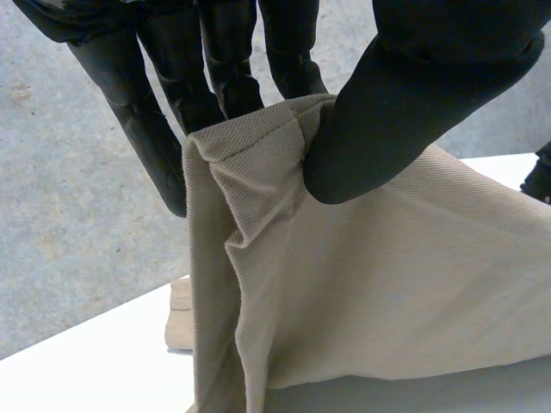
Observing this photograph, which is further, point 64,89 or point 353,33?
point 353,33

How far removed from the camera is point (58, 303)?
603mm

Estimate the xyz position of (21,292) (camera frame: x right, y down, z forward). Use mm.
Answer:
(-441, 145, 578)

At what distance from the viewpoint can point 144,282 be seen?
663mm

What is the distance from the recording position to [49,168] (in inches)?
23.07

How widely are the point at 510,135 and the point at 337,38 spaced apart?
698 millimetres

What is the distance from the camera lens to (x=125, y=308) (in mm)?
615

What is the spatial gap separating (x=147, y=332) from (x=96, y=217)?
0.254m

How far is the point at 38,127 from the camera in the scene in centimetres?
57.6

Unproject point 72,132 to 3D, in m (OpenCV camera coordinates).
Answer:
(-0.363, -0.137, 0.598)

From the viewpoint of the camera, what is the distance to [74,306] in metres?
0.614

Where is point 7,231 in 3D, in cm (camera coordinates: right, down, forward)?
(-45.4, 3.8, 56.5)

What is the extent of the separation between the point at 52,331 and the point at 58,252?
0.143 m

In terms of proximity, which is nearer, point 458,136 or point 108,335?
point 108,335

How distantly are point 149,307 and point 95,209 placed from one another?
0.681 ft

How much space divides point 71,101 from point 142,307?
387 millimetres

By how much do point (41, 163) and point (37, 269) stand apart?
7.36 inches

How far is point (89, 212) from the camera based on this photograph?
24.26 inches

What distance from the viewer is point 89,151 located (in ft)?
2.005

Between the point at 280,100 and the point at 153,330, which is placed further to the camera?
the point at 280,100

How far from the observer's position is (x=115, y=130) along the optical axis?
628 mm
